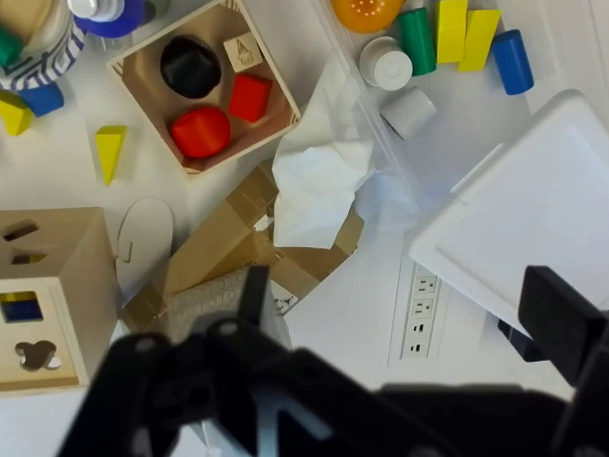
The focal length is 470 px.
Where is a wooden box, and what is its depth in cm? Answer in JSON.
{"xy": [8, 294], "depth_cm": 41.1}
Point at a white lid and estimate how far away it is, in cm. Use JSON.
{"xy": [552, 207], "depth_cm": 46.8}
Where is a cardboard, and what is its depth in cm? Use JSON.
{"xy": [228, 245], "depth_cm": 50.7}
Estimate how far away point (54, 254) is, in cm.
43.6
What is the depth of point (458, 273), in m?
0.479
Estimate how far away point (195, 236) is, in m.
0.526
